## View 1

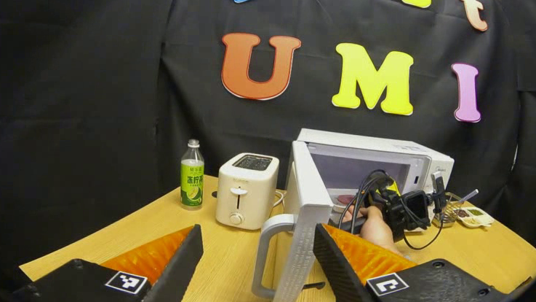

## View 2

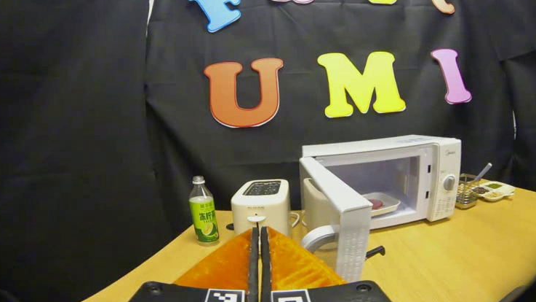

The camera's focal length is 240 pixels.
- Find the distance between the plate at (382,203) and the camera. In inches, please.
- 22.2 inches
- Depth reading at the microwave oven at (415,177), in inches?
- 19.6 inches
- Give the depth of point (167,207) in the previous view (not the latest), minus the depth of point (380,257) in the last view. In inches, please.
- 6.3 inches
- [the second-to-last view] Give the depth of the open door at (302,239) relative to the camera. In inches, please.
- 8.1 inches
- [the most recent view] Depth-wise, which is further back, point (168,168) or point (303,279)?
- point (168,168)
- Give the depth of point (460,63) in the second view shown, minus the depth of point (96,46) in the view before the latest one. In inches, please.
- 6.7 inches
